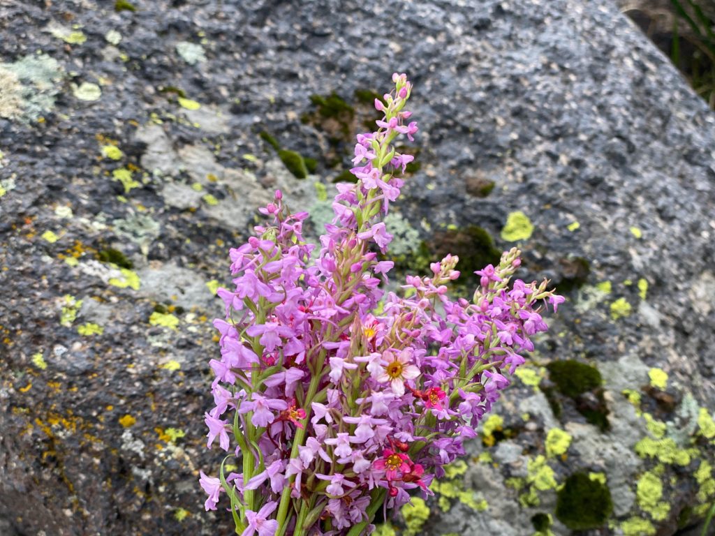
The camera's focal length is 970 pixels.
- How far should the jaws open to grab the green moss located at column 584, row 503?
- about 3 cm
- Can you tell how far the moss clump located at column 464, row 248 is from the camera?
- about 57 cm
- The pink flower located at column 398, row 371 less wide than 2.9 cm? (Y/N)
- Y
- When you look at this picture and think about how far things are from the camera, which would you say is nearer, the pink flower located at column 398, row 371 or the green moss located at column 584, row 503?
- the pink flower
